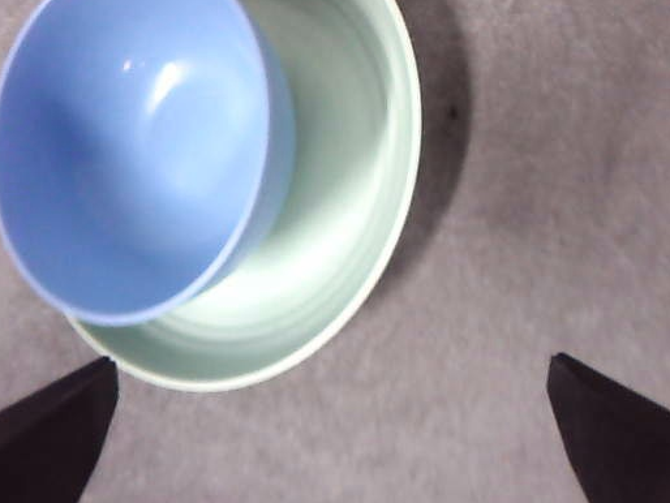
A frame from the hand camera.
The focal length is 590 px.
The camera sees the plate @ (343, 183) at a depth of 9.4 in.
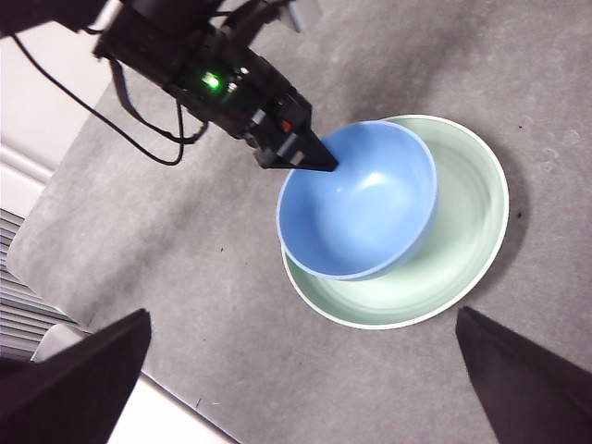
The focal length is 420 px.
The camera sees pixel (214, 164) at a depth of 21.2 in.
